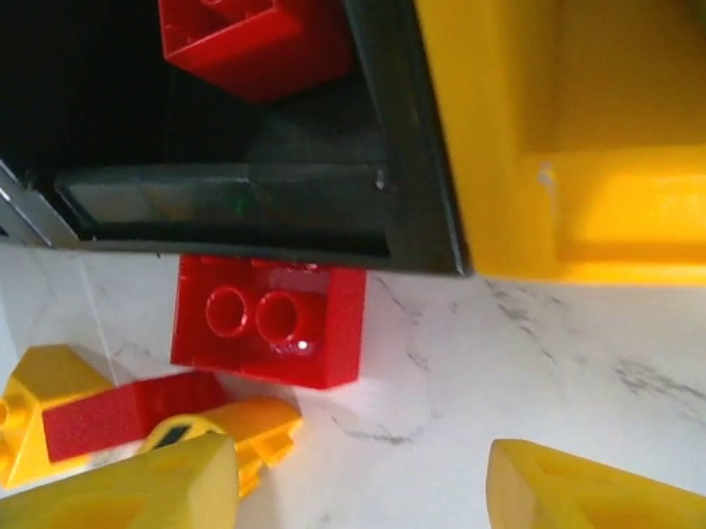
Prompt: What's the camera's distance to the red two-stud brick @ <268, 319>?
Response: Its depth is about 14.1 cm.

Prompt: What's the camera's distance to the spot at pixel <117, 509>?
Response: Its depth is about 7.1 cm.

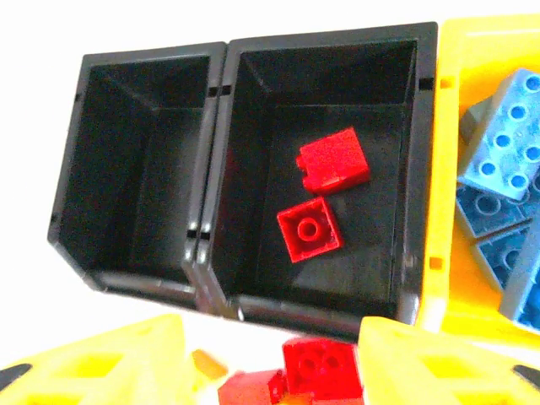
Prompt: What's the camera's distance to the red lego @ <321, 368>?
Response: Its depth is about 21.5 cm.

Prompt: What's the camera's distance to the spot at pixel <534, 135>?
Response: Its depth is about 17.2 cm.

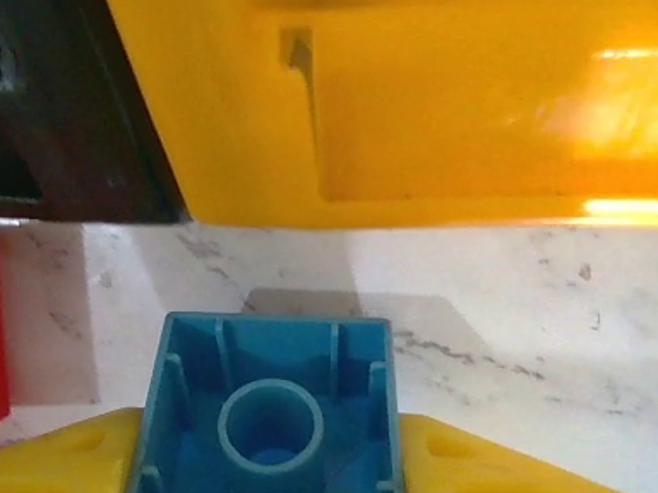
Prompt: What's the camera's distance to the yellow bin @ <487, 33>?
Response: Its depth is about 5.7 cm.

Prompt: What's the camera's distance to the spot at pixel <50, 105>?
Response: Its depth is about 6.2 cm.

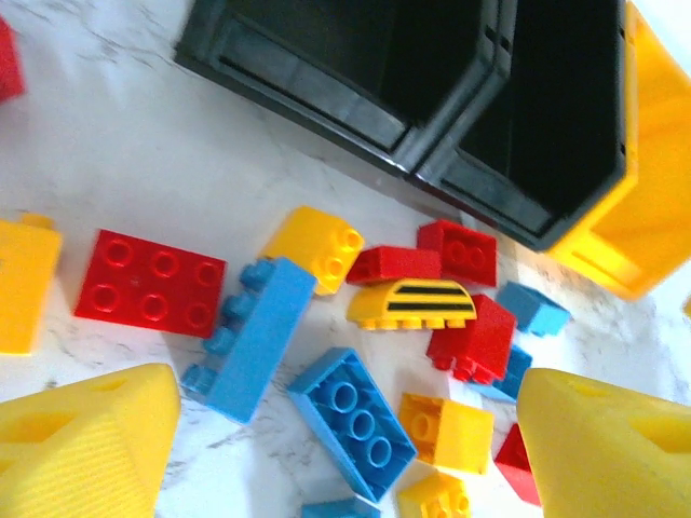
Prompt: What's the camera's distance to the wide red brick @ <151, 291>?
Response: Its depth is about 15.3 cm.

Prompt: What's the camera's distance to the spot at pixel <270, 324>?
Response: Its depth is about 16.5 cm.

